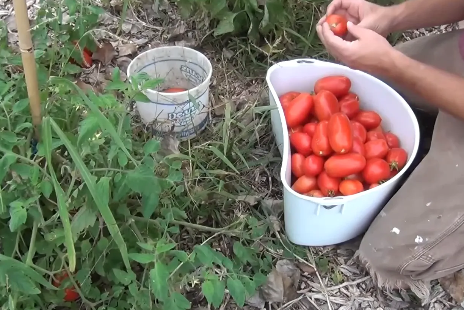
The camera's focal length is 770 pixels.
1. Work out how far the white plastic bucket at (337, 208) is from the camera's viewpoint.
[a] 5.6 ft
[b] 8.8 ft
[a] 5.6 ft
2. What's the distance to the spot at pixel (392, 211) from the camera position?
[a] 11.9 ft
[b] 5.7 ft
[b] 5.7 ft
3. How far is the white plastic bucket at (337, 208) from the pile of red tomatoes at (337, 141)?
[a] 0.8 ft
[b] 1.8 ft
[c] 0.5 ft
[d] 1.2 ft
[c] 0.5 ft
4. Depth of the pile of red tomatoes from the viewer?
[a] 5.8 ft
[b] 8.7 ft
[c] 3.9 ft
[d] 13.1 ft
[a] 5.8 ft
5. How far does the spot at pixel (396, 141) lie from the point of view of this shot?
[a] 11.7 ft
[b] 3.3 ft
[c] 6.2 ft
[c] 6.2 ft
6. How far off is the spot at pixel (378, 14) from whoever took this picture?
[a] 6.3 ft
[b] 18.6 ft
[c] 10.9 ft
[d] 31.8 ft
[a] 6.3 ft
